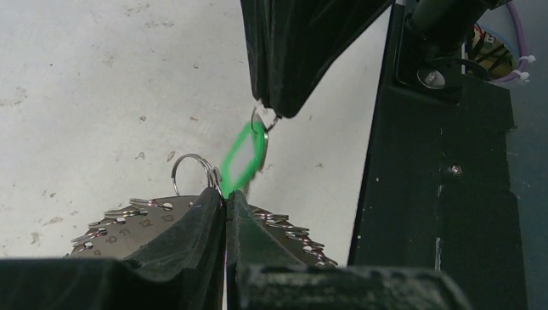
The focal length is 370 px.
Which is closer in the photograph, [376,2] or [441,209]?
[376,2]

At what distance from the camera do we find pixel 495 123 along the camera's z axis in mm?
388

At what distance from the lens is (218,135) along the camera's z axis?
314 mm

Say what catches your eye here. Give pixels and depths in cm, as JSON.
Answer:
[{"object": "green key", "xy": [243, 158], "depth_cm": 15.6}]

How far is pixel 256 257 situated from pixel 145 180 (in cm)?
22.0

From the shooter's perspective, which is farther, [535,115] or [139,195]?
[535,115]

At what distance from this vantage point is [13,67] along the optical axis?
305 mm

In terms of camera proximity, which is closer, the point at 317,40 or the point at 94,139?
the point at 317,40

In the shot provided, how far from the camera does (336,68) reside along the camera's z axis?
386 millimetres

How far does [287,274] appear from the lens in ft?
0.107

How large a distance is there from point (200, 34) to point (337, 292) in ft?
1.231

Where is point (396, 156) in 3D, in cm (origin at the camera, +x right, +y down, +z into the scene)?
(10.8, 0.1, 34.0)

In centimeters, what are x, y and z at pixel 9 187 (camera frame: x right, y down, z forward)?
(-19.5, 2.4, 25.1)

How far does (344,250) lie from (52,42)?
323 millimetres

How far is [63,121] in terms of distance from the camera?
0.944 ft

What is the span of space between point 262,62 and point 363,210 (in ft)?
0.667

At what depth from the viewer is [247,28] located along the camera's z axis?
0.131m

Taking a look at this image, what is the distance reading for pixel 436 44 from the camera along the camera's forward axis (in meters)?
0.414
